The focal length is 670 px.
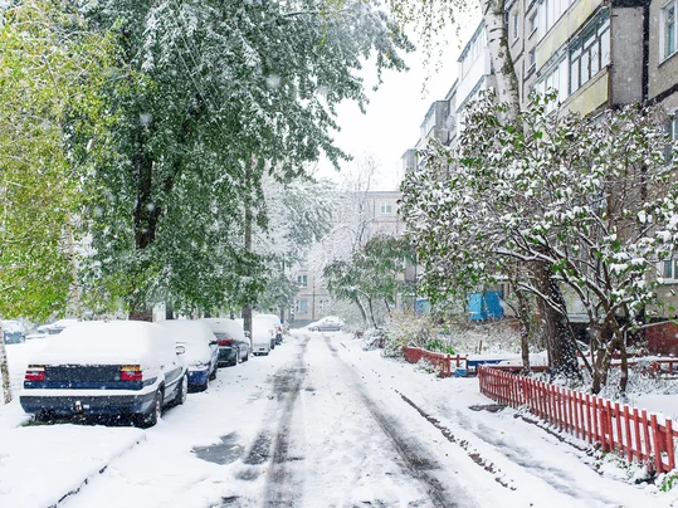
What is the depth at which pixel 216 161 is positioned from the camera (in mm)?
17733

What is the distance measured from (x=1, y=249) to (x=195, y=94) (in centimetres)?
661

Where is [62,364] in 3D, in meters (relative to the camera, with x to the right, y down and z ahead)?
(-4.29, 1.70, 10.27)

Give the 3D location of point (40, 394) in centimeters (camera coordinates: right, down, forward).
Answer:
(-454, 214, 1009)

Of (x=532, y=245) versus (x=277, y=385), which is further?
(x=277, y=385)

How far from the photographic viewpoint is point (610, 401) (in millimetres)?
8788

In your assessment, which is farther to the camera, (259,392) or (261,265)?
(261,265)

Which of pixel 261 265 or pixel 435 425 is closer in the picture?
pixel 435 425

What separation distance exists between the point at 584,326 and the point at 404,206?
13.4m

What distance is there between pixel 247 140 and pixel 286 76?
6.83ft

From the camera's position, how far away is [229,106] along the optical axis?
655 inches

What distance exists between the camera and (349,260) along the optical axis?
41.5 m

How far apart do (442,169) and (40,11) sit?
29.8 ft

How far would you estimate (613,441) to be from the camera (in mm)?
8576

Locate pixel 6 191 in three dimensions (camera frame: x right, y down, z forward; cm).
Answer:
(-668, -125, 1332)

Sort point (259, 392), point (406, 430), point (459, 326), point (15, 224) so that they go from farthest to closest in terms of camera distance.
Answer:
point (459, 326) → point (259, 392) → point (15, 224) → point (406, 430)

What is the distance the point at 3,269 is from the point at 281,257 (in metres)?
26.6

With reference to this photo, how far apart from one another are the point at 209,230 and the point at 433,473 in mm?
13117

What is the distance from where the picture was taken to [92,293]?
1712cm

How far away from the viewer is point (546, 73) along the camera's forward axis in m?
25.5

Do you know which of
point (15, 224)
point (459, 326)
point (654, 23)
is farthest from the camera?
point (459, 326)

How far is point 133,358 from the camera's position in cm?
1048

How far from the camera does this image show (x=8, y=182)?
13.0 m
